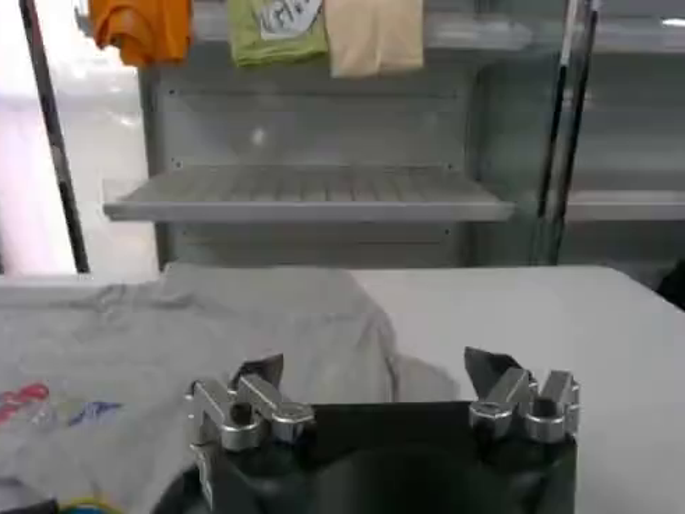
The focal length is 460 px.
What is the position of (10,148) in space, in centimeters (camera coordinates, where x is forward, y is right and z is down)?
(154.0, -109.0, -35.5)

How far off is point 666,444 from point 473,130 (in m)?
1.19

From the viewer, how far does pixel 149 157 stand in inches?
51.24

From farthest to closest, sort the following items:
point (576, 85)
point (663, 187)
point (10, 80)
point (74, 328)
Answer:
point (10, 80) > point (663, 187) > point (576, 85) > point (74, 328)

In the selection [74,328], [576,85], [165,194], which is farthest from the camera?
[165,194]

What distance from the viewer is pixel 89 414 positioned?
10.91 inches

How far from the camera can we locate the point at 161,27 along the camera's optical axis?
0.87 metres

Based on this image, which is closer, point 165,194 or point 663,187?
point 165,194

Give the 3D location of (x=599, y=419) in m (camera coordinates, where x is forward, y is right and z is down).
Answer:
(0.273, 0.161, 0.101)

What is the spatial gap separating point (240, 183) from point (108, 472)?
0.98 meters

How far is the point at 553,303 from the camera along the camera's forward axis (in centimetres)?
41.6

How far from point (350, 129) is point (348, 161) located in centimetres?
9.3

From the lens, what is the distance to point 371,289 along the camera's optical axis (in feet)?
1.45

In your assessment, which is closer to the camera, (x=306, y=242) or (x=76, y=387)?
(x=76, y=387)

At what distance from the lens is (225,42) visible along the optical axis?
0.91 m

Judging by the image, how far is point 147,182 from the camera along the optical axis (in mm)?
1173

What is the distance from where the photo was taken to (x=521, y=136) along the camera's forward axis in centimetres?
102.9

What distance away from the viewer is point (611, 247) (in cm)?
143.0

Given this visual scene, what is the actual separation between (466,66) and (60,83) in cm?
109.5

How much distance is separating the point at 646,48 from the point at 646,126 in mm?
575

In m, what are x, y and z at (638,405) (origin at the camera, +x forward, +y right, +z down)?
(0.282, 0.192, 0.096)

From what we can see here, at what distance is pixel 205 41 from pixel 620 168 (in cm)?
125.8

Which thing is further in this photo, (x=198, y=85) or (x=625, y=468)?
(x=198, y=85)
